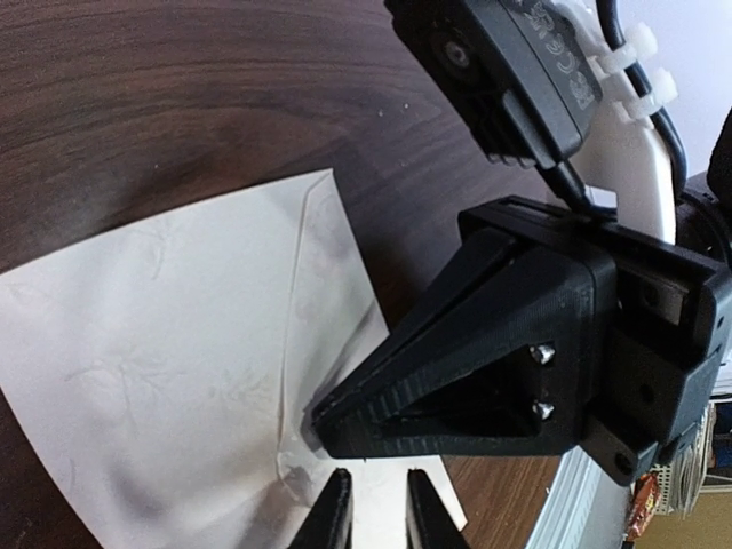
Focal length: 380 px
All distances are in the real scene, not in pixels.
**The spot at pixel (645,295) to the spot at pixel (493,249), how far?**
Around 0.044 m.

**The spot at pixel (573,216) is how far from the camera?**
It's roughly 0.106 m from the lens.

**For this image, determine the depth of the spot at pixel (597,174).**
Close to 0.093 m.

**What's the camera's distance to the spot at pixel (694,271)?**
It's roughly 0.067 m from the lens.

